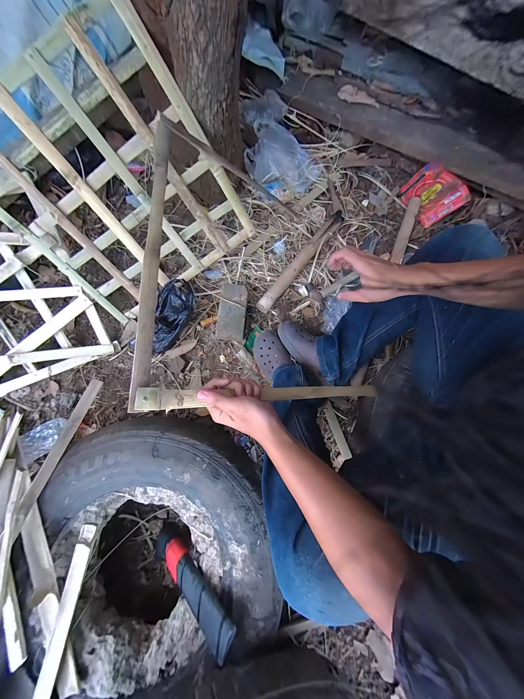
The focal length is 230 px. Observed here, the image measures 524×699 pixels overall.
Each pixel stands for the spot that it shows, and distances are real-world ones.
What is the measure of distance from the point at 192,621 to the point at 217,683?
12.7cm

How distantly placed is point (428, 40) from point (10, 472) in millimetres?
1457

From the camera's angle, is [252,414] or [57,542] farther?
[57,542]

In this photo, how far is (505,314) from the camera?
1.331 ft

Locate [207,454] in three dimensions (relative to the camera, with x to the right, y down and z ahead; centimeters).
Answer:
(-11.1, 21.3, 45.9)

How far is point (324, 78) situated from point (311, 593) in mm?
1421

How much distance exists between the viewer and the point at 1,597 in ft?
1.250

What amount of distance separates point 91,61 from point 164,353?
0.653 meters

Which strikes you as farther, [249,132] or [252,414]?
[249,132]

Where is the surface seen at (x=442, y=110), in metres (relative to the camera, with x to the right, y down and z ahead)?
(0.585, -0.771, 0.731)

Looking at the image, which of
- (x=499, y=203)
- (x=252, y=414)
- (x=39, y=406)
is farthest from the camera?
(x=499, y=203)

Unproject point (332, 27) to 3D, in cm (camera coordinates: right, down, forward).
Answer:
(23.7, -108.1, 75.9)

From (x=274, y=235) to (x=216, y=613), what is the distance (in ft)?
3.093

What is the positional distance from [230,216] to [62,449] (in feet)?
2.684

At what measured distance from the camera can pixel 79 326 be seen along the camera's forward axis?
745 millimetres

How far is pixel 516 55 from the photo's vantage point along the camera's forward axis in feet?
1.857

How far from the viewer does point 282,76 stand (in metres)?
0.806

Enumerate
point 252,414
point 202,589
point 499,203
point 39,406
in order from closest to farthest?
1. point 252,414
2. point 202,589
3. point 39,406
4. point 499,203

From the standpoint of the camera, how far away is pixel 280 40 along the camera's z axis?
2.772 ft

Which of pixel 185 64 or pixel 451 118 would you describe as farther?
pixel 451 118

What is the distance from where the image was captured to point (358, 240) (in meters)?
0.814

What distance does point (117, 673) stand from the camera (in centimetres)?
42.1

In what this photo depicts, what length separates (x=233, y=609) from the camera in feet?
1.355
